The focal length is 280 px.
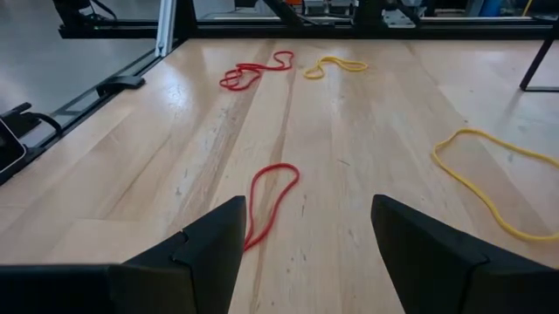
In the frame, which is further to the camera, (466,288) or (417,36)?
(417,36)

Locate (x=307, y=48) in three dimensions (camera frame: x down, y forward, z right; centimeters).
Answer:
(-20.0, 50.8, 4.4)

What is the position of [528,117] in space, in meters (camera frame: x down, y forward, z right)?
(-0.047, 0.308, 0.268)

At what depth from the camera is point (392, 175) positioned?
23.8cm

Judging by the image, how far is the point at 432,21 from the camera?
22.09 inches

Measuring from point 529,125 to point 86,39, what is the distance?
773 mm

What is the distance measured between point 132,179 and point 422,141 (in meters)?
0.267

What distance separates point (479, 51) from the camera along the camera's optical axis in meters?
0.482

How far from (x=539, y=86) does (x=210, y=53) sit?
48.3 cm

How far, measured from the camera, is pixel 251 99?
35.4 cm

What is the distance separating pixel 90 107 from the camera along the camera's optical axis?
349mm

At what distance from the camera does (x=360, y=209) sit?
8.23 inches

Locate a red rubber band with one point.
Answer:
(269, 202)

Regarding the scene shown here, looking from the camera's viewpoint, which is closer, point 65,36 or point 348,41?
point 348,41

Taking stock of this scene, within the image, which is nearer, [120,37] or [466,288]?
[466,288]

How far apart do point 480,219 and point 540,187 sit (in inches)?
2.77

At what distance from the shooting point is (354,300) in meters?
0.158

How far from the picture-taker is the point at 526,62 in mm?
433
